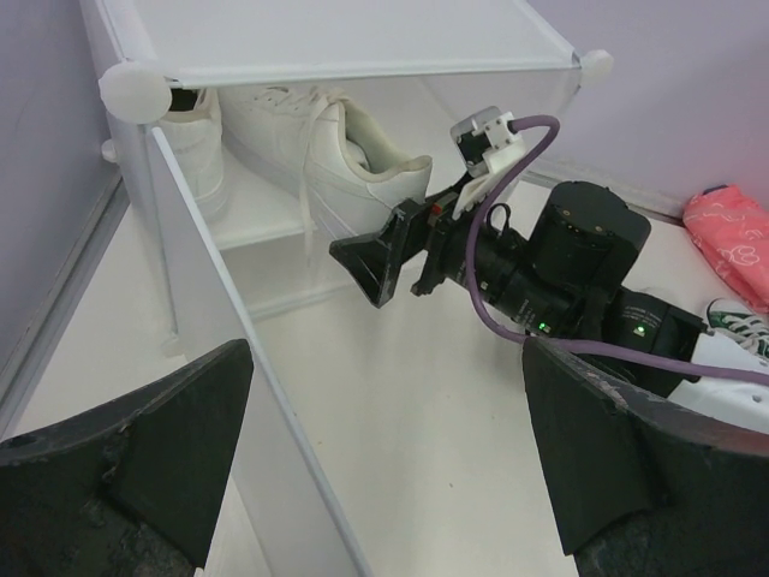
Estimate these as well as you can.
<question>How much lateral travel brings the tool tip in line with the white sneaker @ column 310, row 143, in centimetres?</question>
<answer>6.5 cm left to line up with the white sneaker @ column 310, row 143.</answer>
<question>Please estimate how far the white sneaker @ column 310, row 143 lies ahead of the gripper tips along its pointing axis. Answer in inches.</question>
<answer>That'd be 10.7 in.</answer>
